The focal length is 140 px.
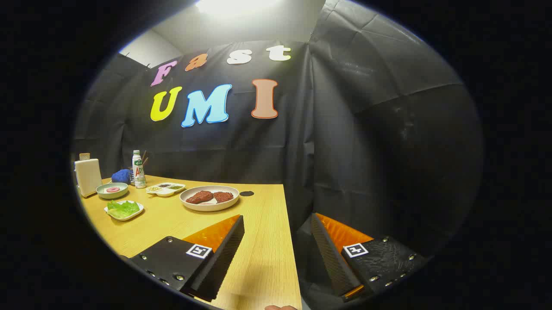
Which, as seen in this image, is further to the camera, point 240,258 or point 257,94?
point 257,94

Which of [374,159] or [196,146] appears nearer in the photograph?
[374,159]

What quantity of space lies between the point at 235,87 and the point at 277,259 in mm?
809

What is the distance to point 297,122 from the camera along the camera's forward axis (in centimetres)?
63.1

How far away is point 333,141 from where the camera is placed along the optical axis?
59.0cm

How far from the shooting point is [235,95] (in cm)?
63.0

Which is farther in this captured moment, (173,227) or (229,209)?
(229,209)

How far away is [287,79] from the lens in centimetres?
63.5

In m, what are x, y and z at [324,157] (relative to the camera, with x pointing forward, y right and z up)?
(0.622, 0.200, 0.017)

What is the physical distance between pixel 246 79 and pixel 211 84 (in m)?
0.21

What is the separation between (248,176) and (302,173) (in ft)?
0.85

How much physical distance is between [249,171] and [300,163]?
0.799 ft

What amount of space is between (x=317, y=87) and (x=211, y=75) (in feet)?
2.02

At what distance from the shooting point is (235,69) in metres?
0.62

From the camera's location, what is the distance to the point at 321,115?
1.995 ft

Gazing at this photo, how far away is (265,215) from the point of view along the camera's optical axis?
13.18 inches

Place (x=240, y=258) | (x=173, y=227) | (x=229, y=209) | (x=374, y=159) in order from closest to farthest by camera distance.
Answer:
(x=240, y=258), (x=173, y=227), (x=229, y=209), (x=374, y=159)

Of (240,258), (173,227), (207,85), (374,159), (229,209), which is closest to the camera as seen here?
(240,258)

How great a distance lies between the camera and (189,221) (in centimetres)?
25.4

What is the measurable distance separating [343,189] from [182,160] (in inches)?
32.61

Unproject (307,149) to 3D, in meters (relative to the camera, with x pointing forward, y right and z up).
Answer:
(0.642, 0.127, 0.060)

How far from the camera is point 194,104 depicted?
2.031 feet

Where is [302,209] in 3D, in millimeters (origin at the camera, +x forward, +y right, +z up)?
(664, 115, -282)
